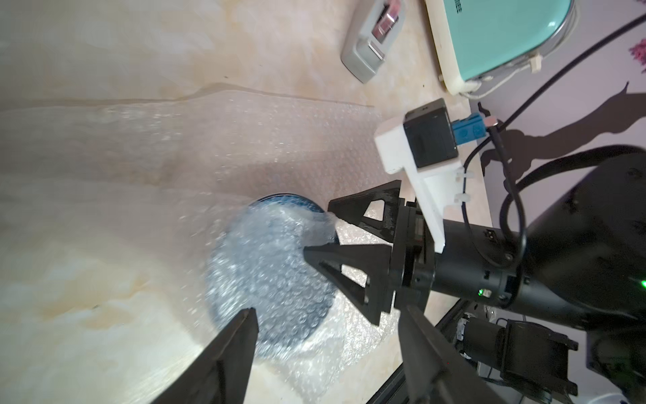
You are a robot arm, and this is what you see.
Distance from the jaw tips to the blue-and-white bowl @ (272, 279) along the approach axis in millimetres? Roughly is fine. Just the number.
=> 68
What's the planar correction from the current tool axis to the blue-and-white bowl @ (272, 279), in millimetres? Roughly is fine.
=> 42 left and 47 down
